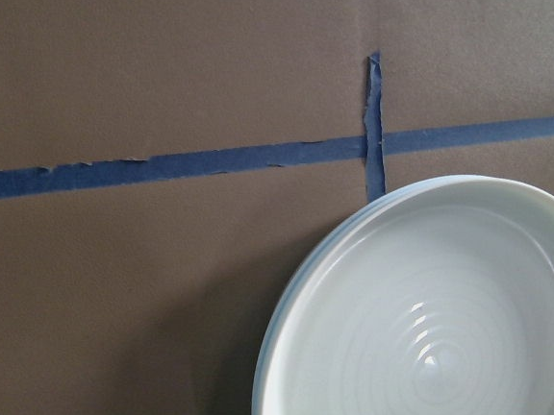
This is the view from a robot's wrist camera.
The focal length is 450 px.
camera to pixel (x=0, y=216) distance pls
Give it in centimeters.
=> About 15.7 cm.
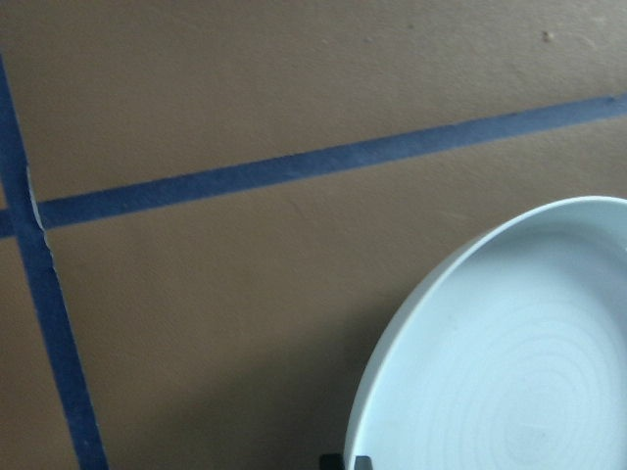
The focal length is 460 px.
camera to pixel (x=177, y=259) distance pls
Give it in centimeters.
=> About 19.6 cm.
